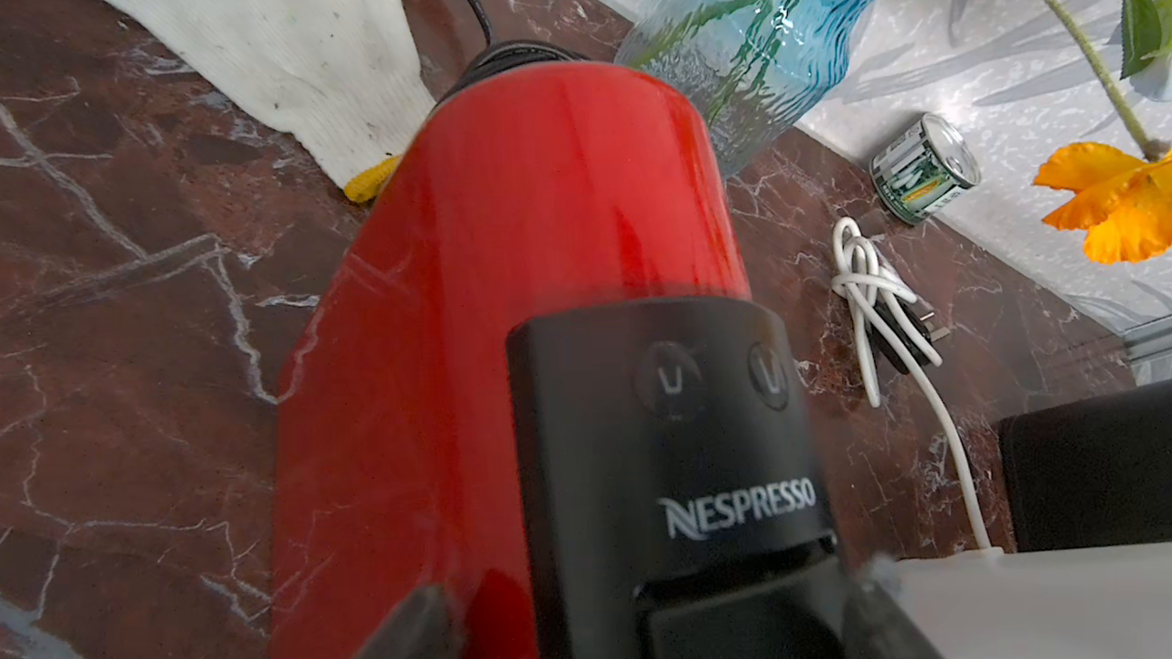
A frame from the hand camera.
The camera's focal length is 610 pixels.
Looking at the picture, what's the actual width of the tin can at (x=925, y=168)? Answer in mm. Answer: 87mm
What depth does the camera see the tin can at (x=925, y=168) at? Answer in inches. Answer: 21.2in
